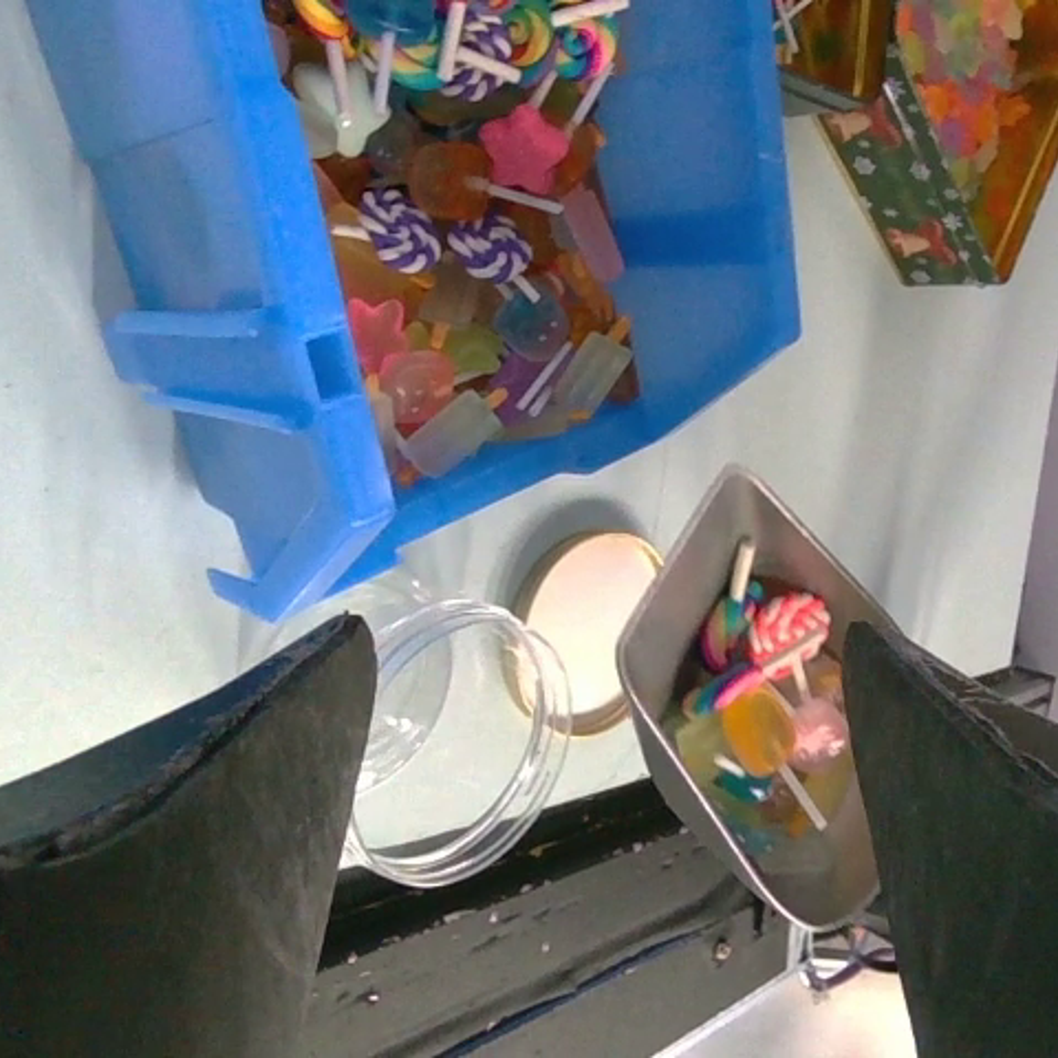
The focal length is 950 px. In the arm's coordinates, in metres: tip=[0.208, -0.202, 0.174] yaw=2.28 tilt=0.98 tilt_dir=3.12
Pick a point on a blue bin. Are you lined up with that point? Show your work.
Blue bin: pixel (232, 347)
Where the gripper would land if lowered vertically: (285, 539)
Offset right in the picture ≈ -0.017 m
Offset up in the picture ≈ 0.045 m
Picture right, in the arm's axes = (cos(yaw), sin(yaw)) = (cos(2.28), sin(2.28)) = (-0.651, 0.759)
Picture up, in the arm's axes = (-sin(yaw), cos(yaw)) = (-0.759, -0.651)
Move = offset right × picture right + offset up × picture up = -0.017 × (-0.651, 0.759) + 0.045 × (-0.759, -0.651) = (-0.023, -0.042) m
Goal = tip + move = (0.208, -0.202) + (-0.023, -0.042) = (0.185, -0.244) m
Distance to move = √((-0.023)² + (-0.042)²) = 0.048 m
Lined up (within 0.02 m)? 0.048 ≥ 0.02, so no
